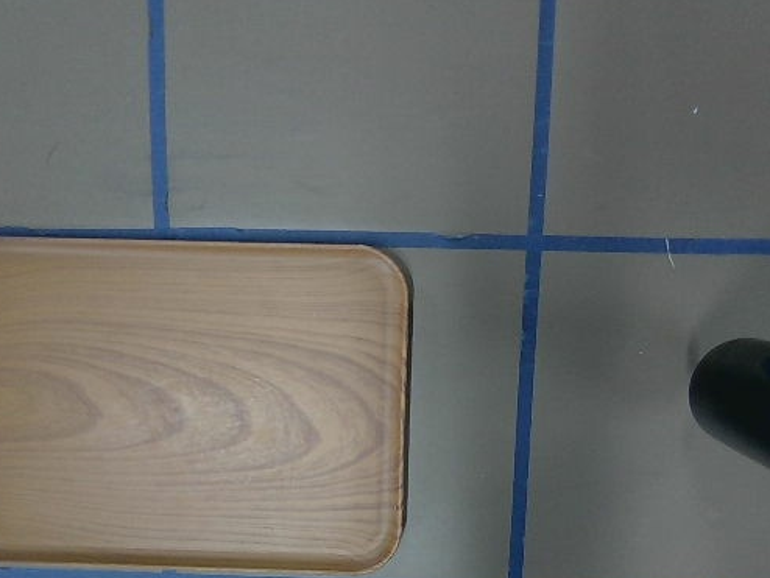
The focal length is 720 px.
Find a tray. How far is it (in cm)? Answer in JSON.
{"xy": [162, 404], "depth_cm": 48.8}
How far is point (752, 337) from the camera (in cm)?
47.6
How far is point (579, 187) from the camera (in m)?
0.46
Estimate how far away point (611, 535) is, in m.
0.50
